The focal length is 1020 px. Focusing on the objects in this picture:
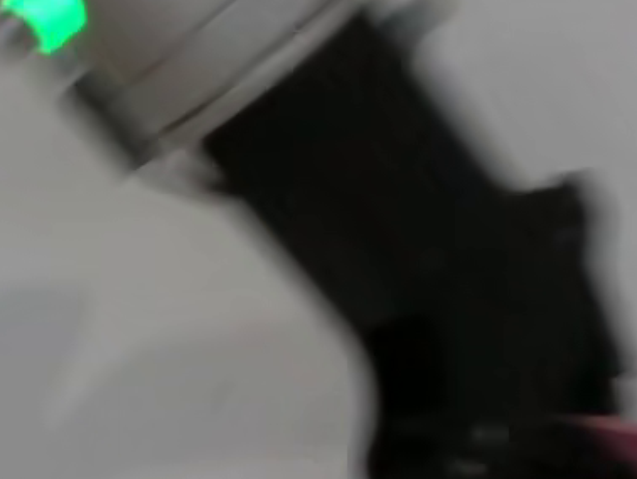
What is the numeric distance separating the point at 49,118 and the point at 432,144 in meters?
0.39

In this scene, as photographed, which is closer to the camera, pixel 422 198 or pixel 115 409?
pixel 422 198

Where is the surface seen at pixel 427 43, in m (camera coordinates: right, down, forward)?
(0.059, -0.107, 0.554)

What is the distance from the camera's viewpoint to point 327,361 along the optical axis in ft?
1.40

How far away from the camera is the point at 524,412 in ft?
0.78

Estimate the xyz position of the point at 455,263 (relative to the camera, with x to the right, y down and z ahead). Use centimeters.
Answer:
(3.1, 0.5, 23.0)

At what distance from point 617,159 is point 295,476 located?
21.1 cm

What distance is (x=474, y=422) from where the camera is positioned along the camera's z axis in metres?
0.24

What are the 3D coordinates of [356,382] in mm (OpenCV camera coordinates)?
(15, 58, 418)

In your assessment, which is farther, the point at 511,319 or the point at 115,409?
the point at 115,409

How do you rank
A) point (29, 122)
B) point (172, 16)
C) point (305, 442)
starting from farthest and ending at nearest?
1. point (29, 122)
2. point (305, 442)
3. point (172, 16)

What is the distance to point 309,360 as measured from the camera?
429 millimetres

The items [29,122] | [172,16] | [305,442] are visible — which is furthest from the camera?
[29,122]

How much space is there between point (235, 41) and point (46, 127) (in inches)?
15.18

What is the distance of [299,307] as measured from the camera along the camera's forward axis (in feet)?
1.47

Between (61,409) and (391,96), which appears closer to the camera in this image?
(391,96)

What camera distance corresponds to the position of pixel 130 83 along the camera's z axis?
20.8 cm

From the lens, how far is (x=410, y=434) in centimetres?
24.4

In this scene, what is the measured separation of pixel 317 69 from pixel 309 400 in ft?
0.74

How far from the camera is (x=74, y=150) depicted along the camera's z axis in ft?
1.79

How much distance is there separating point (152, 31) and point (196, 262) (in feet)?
0.92

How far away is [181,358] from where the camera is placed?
44.2cm

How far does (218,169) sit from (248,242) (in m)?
0.26
